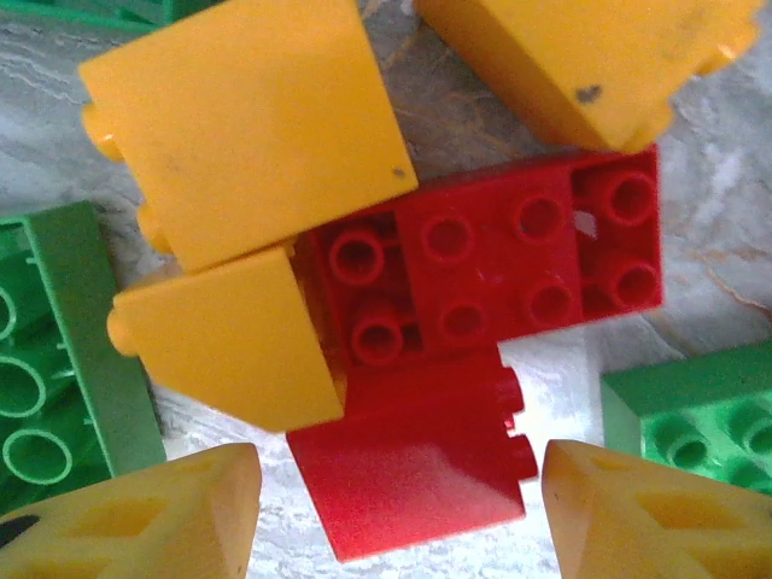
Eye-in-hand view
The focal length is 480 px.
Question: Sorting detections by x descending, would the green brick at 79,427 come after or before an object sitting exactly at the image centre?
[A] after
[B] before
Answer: A

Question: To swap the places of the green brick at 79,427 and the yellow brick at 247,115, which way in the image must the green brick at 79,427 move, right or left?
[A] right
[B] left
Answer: A

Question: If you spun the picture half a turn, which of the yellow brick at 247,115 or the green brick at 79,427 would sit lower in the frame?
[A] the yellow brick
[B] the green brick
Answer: A

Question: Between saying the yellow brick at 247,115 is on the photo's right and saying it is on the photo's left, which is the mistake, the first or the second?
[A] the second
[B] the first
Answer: B

